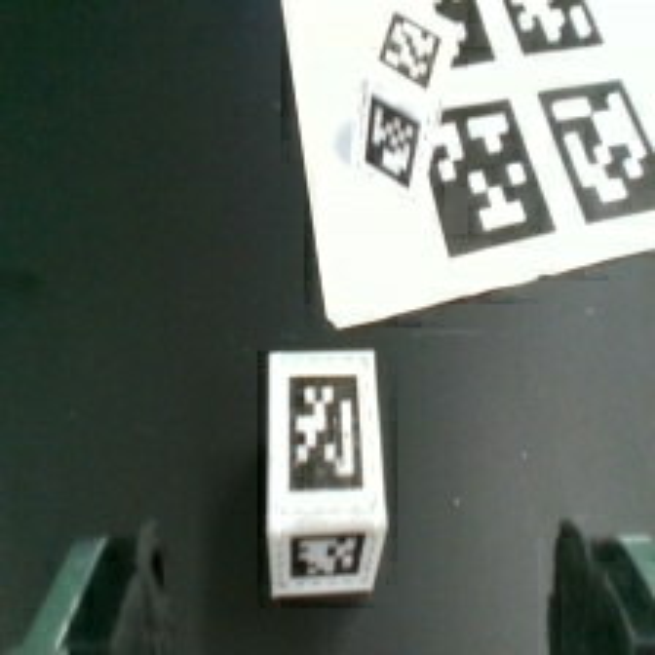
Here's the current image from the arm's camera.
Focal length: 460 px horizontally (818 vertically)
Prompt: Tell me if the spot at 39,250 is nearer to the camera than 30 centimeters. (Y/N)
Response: Y

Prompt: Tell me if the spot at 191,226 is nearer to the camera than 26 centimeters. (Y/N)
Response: Y

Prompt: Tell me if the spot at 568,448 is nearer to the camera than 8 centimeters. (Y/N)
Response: N

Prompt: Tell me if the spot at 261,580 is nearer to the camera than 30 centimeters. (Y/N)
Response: Y

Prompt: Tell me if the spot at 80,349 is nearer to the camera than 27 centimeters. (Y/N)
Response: Y

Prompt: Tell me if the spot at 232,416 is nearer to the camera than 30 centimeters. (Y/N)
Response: Y

